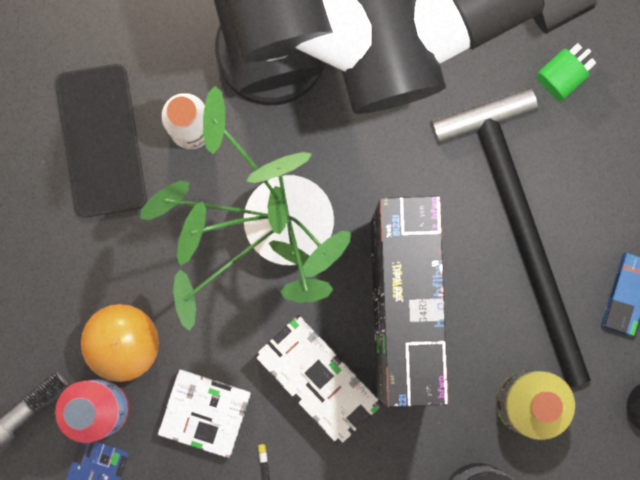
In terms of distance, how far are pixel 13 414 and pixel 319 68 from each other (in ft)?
1.573

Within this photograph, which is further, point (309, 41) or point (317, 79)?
point (317, 79)

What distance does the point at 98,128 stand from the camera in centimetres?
187.2

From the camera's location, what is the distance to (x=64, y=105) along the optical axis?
1874 mm

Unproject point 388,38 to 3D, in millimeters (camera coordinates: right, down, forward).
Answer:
(62, -182, 1600)

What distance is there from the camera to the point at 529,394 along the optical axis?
172.6 centimetres

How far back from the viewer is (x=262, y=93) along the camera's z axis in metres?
1.848

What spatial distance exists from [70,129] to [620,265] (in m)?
0.597

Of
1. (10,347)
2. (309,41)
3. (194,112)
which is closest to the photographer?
(309,41)

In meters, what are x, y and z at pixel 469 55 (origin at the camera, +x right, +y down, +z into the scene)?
(0.159, -0.197, 1.886)

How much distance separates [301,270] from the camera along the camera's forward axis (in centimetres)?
156.0

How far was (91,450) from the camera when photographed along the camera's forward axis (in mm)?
1859

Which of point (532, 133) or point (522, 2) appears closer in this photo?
point (522, 2)

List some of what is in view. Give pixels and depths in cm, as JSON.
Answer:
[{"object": "box", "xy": [204, 413], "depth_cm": 183.5}, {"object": "charger", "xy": [565, 73], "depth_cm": 183.9}]

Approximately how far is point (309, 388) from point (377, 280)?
150 mm

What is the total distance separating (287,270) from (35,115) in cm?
31.5

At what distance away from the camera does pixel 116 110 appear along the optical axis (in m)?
1.873

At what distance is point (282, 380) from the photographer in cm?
180.1
